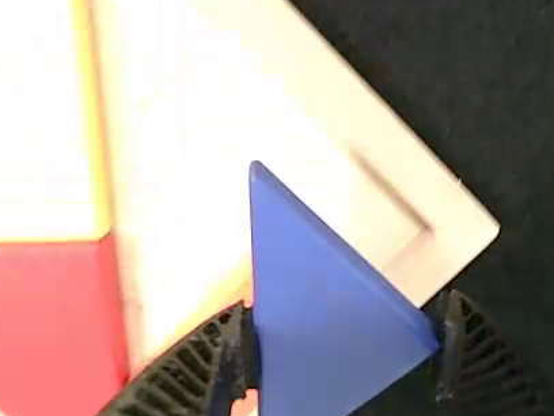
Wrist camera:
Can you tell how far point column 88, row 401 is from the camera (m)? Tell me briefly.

Along the camera's viewing axis, point column 88, row 401 is 0.151 m out.

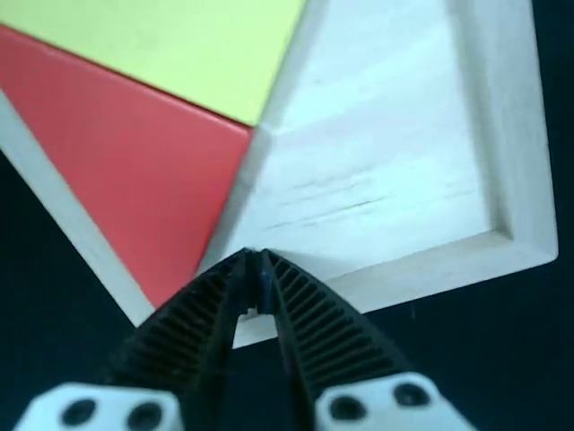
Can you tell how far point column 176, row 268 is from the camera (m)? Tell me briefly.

Along the camera's viewing axis, point column 176, row 268 is 0.129 m out.

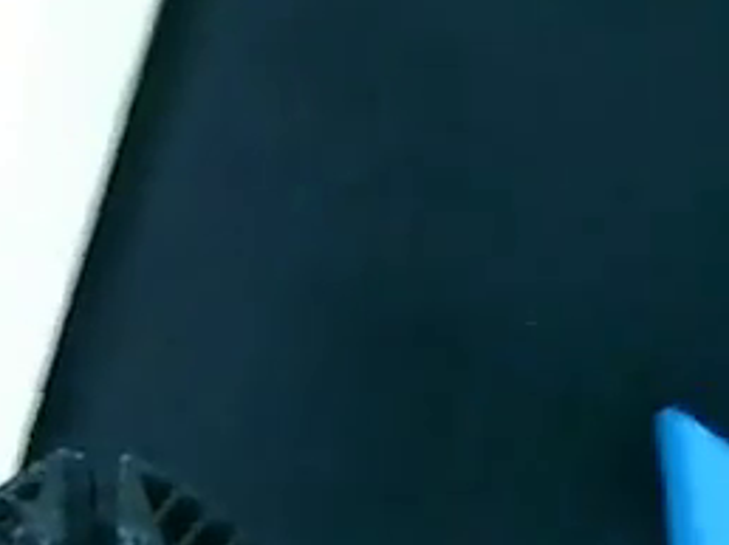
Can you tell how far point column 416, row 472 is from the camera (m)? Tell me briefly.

Along the camera's viewing axis, point column 416, row 472 is 0.174 m out.

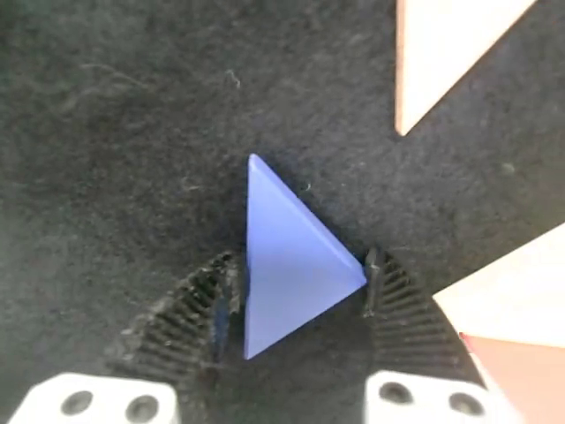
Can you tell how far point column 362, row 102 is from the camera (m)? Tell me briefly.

Along the camera's viewing axis, point column 362, row 102 is 0.099 m out.

